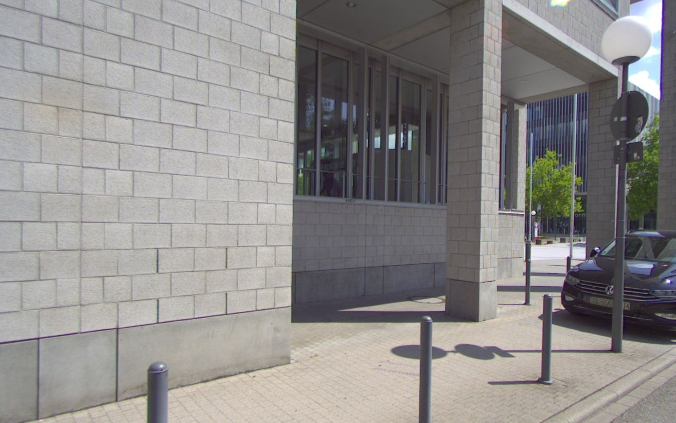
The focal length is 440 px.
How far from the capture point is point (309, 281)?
7735 mm

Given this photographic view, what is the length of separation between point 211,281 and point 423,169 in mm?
7208

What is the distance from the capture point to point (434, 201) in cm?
997

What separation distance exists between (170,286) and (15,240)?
111 centimetres

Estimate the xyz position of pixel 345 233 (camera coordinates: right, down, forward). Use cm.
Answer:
(15, 40, 829)

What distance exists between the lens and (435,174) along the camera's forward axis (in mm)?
9972

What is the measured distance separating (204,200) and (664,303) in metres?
6.00

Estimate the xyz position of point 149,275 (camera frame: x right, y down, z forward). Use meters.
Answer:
(-1.53, 0.51, 3.66)

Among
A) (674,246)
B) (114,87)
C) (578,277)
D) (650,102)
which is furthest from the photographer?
(674,246)

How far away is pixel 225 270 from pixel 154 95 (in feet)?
5.05

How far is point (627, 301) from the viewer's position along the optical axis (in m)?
5.95

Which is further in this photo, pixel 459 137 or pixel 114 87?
pixel 459 137

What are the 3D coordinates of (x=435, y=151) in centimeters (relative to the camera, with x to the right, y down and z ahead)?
(222, -131, 998)

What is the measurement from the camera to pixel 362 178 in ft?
28.1

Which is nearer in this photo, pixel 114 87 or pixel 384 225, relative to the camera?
pixel 114 87

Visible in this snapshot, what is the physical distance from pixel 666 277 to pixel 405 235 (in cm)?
462

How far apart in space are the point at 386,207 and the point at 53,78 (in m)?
6.48

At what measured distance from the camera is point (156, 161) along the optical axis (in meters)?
3.72

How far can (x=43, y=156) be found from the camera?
10.6ft

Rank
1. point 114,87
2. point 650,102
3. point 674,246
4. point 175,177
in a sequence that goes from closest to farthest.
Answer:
point 114,87 < point 175,177 < point 650,102 < point 674,246

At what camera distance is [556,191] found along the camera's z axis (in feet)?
164

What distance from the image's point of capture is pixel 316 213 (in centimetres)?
787
